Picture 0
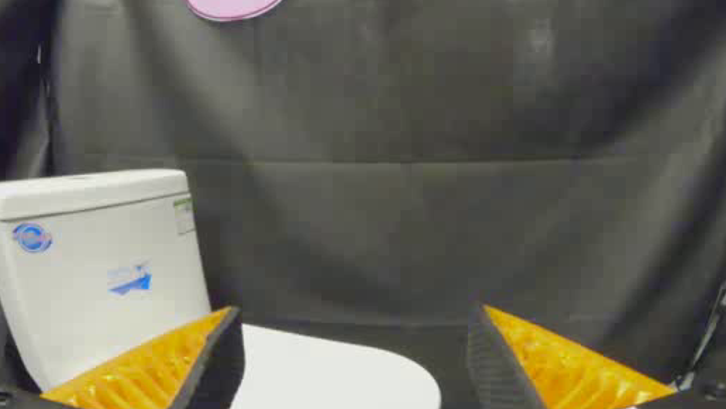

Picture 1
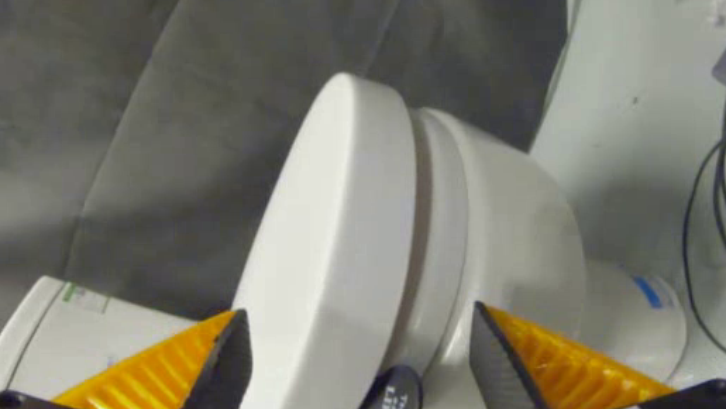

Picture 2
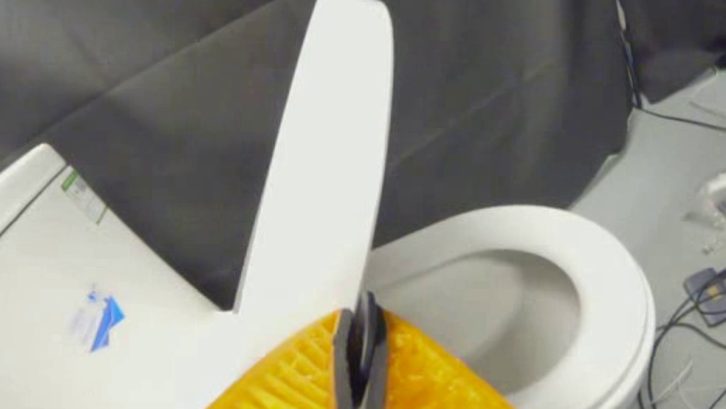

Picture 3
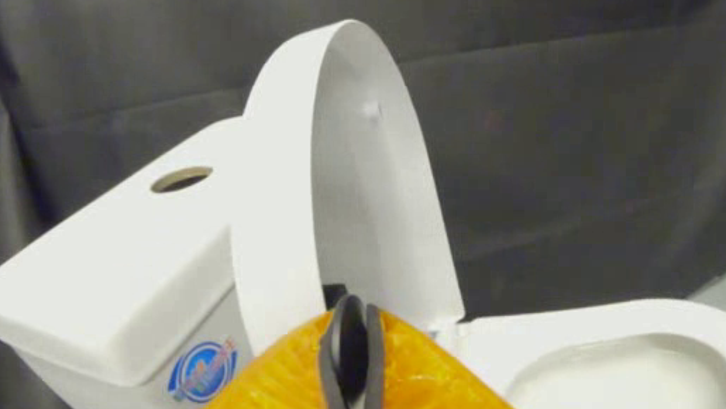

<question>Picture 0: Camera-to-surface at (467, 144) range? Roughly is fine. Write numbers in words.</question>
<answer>Eighty-four centimetres</answer>
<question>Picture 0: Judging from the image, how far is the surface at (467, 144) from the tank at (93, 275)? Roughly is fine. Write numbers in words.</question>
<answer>Sixty-eight centimetres</answer>
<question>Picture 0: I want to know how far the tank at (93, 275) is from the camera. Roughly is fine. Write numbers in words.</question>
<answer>Fifty-six centimetres</answer>
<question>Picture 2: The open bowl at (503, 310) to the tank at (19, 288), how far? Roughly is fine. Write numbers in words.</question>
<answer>Forty-eight centimetres</answer>
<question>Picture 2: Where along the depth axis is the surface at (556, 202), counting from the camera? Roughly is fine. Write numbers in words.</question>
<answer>Ninety-three centimetres</answer>
